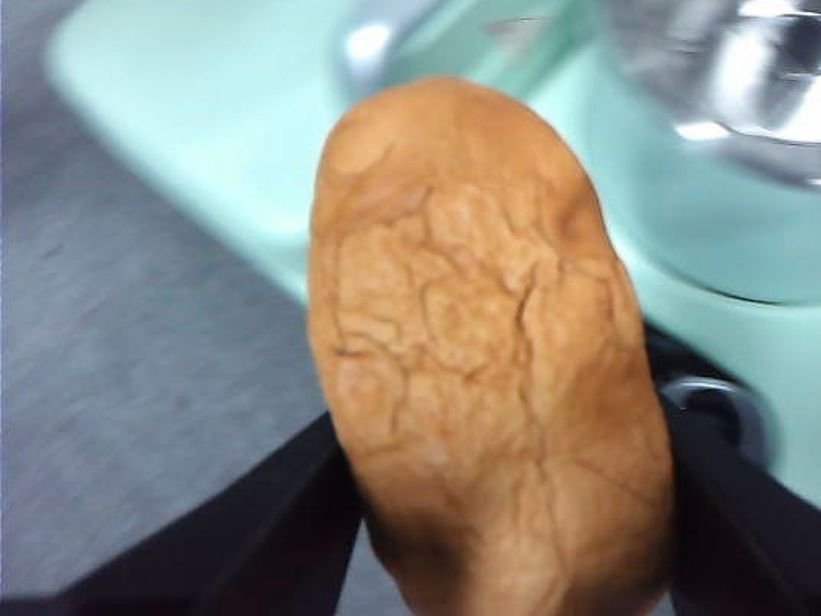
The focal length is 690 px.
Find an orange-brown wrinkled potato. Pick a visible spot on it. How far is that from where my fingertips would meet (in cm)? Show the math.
Where the fingertips would meet: at (507, 412), depth ≈ 12.3 cm
Orange-brown wrinkled potato: at (478, 331), depth ≈ 9.4 cm
Ahead = object depth − fingertip depth = 9.4 − 12.3 = -2.9 cm
Right of the fingertips ≈ -0.4 cm
Down from the fingertips ≈ -1.8 cm
Straight-line distance = √(ahead² + right² + down²) = √((-2.9)² + (-0.4)² + (-1.8)²) = 3.4 cm
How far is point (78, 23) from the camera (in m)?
0.283
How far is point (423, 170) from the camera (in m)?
0.104
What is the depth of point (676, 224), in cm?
22.7
